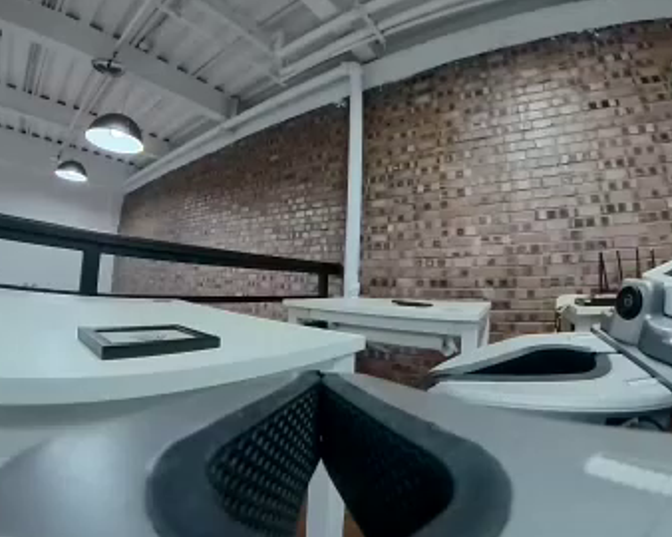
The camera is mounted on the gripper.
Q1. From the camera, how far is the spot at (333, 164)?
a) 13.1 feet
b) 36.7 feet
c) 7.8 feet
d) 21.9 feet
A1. c

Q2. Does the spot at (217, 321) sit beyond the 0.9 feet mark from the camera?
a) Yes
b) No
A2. a

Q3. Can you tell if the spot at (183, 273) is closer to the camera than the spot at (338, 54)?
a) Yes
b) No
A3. b

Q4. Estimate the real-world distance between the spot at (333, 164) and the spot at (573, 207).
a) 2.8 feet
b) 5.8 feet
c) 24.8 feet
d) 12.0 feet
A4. b

